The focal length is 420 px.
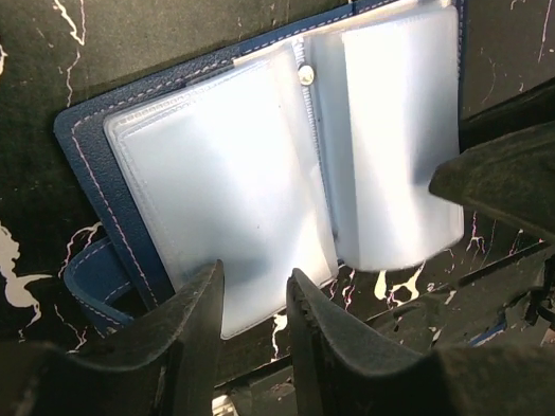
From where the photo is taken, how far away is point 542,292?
0.352m

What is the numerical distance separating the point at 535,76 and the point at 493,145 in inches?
4.46

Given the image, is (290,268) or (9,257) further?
(290,268)

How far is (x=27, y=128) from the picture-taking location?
105mm

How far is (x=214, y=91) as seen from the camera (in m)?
0.120

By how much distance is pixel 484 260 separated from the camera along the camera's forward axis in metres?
0.277

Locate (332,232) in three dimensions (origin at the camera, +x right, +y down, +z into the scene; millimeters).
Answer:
(22, 10, 173)

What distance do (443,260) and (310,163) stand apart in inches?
5.40

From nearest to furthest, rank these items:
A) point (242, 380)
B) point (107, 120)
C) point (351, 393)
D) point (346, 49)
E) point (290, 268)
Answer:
point (351, 393), point (107, 120), point (346, 49), point (290, 268), point (242, 380)

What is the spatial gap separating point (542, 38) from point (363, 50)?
133 millimetres

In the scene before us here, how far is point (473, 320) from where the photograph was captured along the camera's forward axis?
31.0 centimetres

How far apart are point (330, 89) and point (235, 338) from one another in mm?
108

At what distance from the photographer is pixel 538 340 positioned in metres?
0.400

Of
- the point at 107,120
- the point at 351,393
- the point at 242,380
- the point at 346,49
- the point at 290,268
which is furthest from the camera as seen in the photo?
the point at 242,380

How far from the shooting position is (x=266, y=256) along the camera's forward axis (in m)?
0.152

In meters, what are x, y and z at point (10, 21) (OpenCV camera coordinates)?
(-0.063, -0.044, 0.096)

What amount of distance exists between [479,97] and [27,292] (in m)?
0.209

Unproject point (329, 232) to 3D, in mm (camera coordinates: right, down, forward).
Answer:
(21, 10, 171)

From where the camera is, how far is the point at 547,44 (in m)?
0.222

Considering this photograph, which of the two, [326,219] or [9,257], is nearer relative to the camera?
[9,257]

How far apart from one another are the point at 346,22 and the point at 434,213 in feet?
0.281

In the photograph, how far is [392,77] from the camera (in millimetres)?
150

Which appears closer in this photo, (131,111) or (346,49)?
(131,111)
